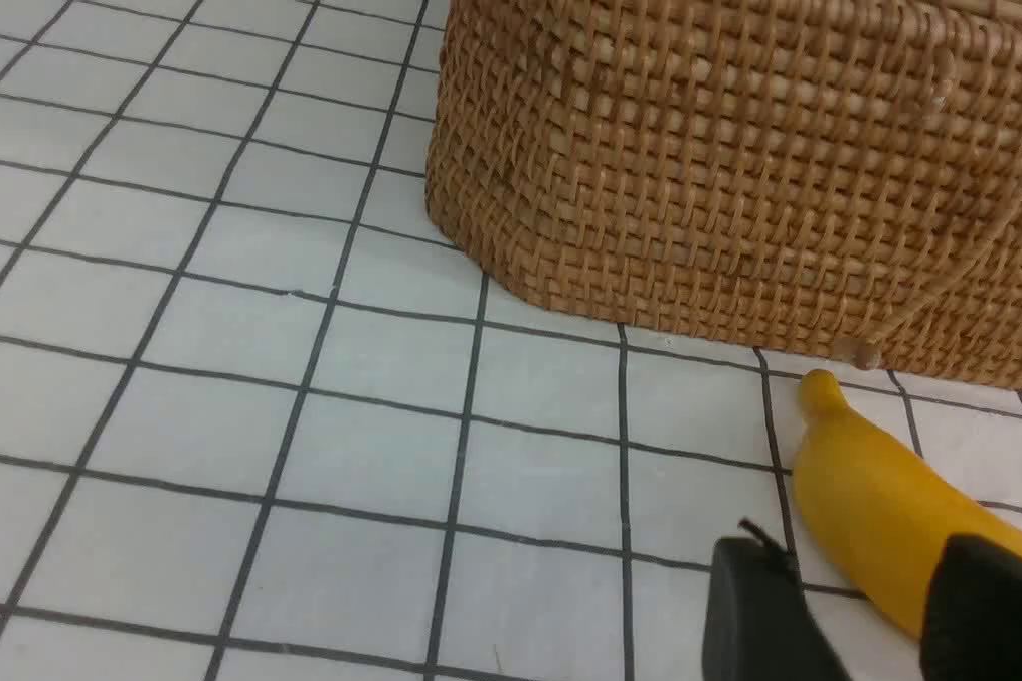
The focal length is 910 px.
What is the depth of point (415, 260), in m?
0.308
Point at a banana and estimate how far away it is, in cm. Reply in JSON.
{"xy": [882, 511], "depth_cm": 23.3}
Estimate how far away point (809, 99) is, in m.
0.245
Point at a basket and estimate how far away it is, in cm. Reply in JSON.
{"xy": [811, 177], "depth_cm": 26.0}
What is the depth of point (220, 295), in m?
0.280
